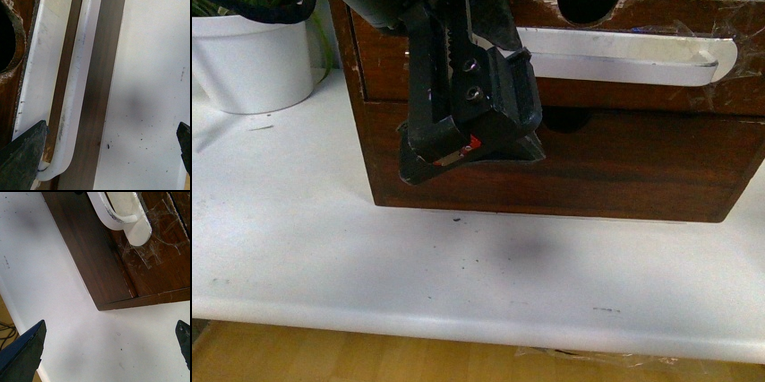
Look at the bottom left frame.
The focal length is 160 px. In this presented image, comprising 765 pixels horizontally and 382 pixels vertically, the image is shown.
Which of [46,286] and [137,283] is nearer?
[137,283]

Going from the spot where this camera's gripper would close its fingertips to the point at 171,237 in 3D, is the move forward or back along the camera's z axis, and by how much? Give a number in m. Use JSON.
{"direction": "forward", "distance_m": 0.033}

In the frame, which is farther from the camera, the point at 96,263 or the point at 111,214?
the point at 96,263

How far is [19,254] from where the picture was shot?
0.846 ft

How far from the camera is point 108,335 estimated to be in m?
0.304

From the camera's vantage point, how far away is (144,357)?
1.104ft

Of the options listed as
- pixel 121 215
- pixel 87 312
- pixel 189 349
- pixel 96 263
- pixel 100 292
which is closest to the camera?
pixel 189 349

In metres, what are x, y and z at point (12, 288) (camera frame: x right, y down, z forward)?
(-0.128, 0.002, 0.244)

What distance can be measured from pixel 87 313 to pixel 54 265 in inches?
4.22

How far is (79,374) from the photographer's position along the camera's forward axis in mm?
263

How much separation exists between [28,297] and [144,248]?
191 mm

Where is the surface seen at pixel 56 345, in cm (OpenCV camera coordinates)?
(-6.4, 9.5, 25.6)

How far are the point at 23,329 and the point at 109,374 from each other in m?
0.175

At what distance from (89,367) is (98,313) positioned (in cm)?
9.6

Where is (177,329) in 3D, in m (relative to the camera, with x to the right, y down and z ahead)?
(0.053, 0.027, 0.100)

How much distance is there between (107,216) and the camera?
5.33 inches

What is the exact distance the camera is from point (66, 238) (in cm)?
28.4

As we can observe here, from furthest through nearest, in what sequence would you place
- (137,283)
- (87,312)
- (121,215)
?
(87,312)
(137,283)
(121,215)

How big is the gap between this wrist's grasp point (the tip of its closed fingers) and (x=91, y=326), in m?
0.199

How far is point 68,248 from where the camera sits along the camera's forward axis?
0.292 metres

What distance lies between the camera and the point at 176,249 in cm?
13.3

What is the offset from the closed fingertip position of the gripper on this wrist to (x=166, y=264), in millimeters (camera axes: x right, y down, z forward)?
(59, -45, 45)

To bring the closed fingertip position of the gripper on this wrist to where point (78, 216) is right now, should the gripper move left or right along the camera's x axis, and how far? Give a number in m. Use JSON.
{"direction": "left", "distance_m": 0.032}

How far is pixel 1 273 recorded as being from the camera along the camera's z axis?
241 mm

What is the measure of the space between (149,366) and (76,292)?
0.228m

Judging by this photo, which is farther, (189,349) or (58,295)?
(58,295)
